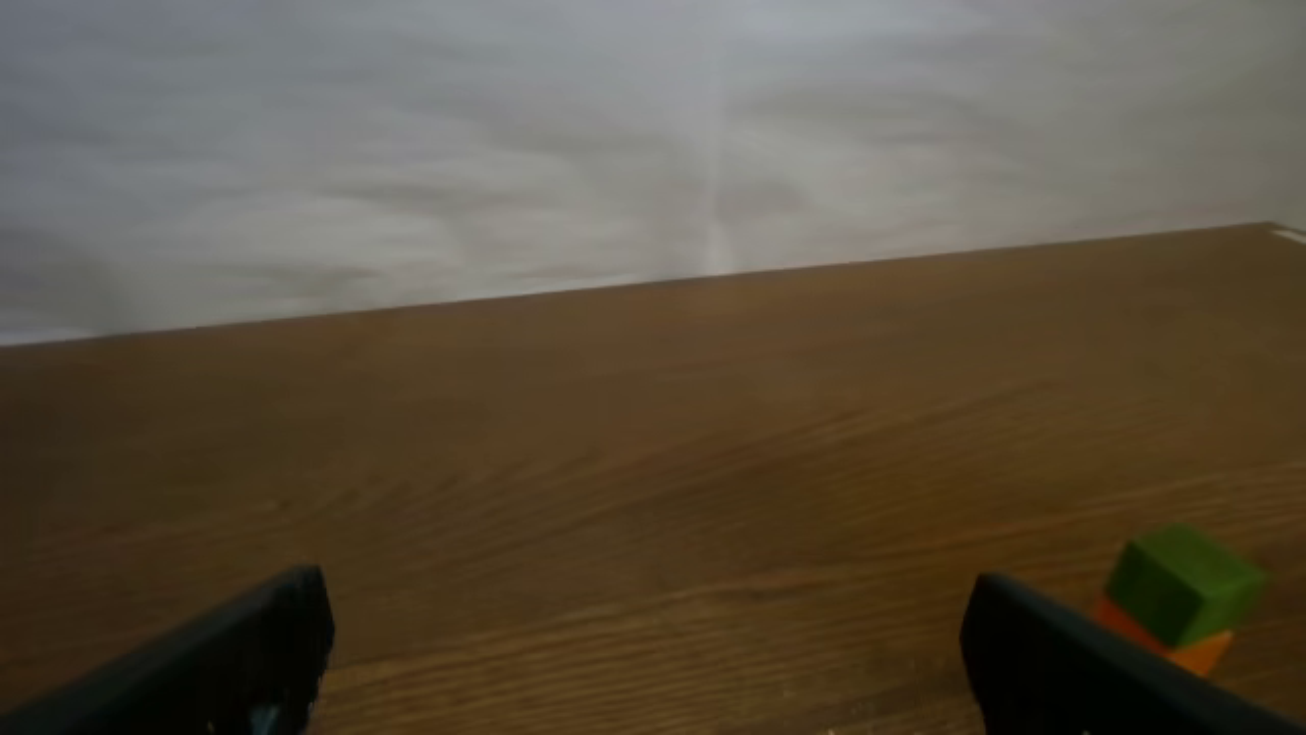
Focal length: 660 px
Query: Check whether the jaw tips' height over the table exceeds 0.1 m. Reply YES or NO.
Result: YES.
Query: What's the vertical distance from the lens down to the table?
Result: 0.260 m.
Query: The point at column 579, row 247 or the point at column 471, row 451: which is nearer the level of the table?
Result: The point at column 471, row 451.
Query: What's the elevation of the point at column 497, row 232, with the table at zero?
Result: 0.062 m.
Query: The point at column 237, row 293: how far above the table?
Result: 0.025 m.
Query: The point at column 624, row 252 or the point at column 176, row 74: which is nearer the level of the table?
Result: The point at column 624, row 252.
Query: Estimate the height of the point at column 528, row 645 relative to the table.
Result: 0.000 m.
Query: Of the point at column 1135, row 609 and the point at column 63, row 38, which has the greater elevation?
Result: The point at column 63, row 38.
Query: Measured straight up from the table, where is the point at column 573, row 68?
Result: 0.200 m.
